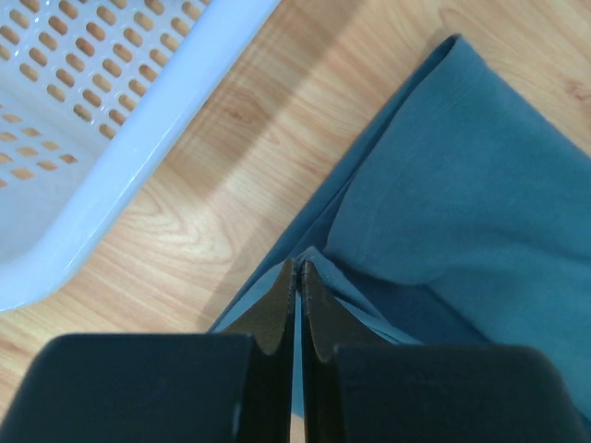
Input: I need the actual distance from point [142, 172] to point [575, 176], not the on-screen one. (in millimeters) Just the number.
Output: 231
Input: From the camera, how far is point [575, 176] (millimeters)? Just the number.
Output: 208
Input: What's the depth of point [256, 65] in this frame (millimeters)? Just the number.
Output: 193
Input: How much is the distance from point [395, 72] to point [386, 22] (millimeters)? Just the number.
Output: 26
